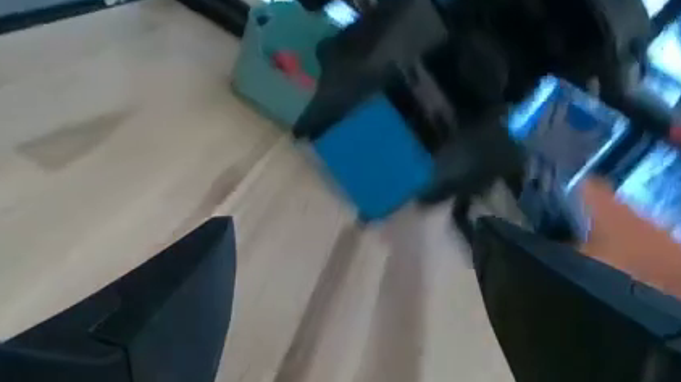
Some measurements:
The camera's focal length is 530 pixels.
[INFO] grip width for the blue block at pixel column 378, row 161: 3.0 cm.
